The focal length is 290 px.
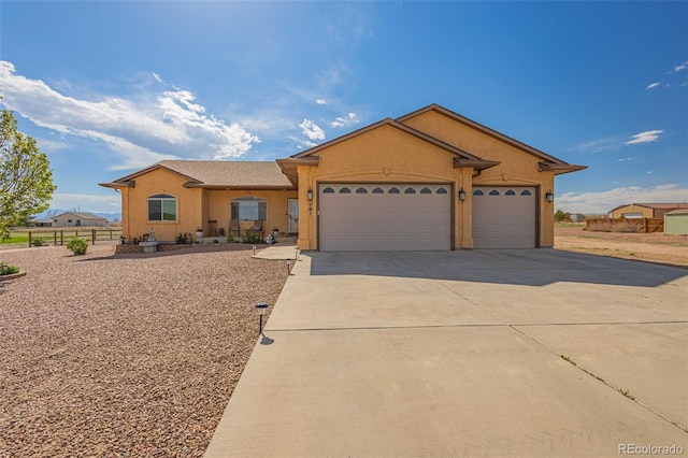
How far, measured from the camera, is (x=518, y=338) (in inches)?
140

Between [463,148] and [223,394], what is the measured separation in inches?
529

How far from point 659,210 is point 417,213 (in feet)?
201

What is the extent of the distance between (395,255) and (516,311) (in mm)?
5917

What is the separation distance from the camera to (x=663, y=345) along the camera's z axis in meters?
3.37

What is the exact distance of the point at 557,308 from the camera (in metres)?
4.69

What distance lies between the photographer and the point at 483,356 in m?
3.12

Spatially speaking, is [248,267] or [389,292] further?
[248,267]

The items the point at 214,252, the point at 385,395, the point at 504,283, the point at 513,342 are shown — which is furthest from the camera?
the point at 214,252

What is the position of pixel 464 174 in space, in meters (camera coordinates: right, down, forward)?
(4.76, -2.14, 11.54)

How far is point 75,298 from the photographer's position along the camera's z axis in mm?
5738

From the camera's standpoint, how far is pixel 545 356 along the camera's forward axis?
10.2ft

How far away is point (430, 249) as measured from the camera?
11.6 m

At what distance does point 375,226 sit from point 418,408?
30.4 ft

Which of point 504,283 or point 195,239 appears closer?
point 504,283

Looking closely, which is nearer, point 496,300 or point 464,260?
point 496,300

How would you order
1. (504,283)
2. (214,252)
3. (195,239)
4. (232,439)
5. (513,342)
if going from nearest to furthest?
(232,439) → (513,342) → (504,283) → (214,252) → (195,239)

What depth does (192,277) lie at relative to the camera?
7359 mm

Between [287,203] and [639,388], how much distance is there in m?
15.9

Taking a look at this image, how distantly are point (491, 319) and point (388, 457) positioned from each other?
298cm

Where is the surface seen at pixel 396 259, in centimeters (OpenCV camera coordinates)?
(169, 99, 948)

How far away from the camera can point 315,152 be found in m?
10.9

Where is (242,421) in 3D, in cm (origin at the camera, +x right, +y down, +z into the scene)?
(-76, 144, 219)
